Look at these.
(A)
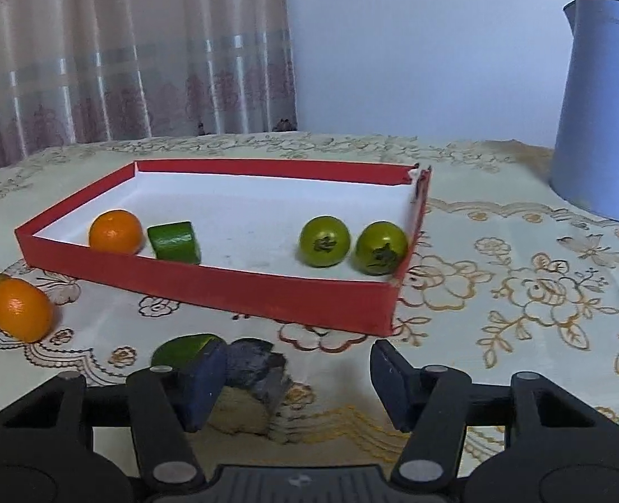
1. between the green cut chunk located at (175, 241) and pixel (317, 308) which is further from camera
the green cut chunk located at (175, 241)
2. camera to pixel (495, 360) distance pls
about 20.0cm
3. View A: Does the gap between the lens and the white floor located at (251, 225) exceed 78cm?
no
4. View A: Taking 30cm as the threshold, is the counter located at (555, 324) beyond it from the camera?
no
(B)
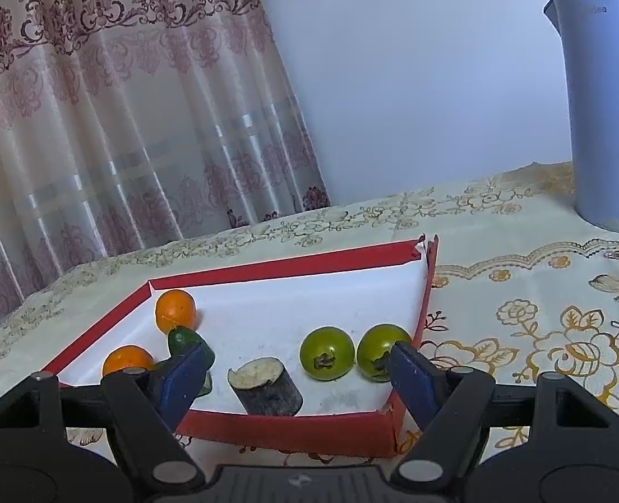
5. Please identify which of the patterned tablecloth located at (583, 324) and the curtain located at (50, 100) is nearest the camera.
the patterned tablecloth
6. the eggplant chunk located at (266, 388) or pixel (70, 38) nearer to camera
the eggplant chunk located at (266, 388)
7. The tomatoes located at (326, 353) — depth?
about 24.6cm
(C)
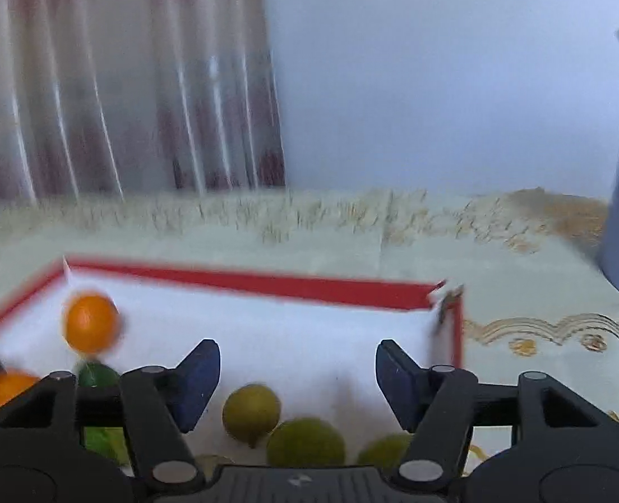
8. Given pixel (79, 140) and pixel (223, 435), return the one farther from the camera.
pixel (79, 140)
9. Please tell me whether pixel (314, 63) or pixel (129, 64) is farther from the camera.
pixel (314, 63)
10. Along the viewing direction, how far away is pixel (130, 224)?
about 44.8cm
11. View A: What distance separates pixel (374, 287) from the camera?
about 20.6cm
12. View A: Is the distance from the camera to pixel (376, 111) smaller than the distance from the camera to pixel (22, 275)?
no
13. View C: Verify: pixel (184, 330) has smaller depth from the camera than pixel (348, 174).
yes
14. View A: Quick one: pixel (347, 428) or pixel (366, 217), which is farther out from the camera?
pixel (366, 217)
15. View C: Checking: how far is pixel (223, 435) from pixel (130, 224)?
about 32.9cm
